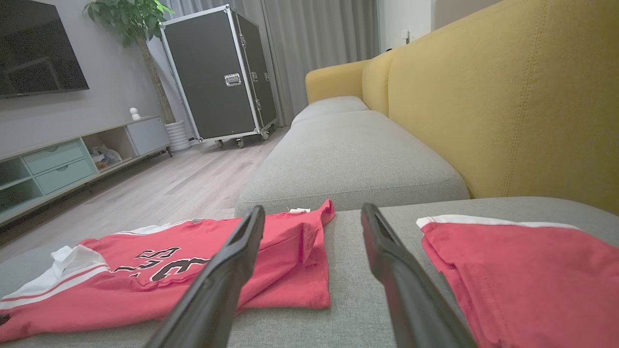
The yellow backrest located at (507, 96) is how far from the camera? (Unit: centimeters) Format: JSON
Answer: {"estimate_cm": 42.4}
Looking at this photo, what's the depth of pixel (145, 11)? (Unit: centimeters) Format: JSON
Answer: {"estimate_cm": 242.8}
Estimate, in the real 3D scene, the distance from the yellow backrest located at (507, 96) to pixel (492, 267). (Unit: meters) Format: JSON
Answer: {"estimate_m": 0.404}
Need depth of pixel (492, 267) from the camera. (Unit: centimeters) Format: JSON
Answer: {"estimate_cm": 17.9}
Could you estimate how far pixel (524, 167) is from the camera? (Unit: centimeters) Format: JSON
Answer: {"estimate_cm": 44.0}
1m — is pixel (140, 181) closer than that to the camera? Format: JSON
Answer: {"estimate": false}
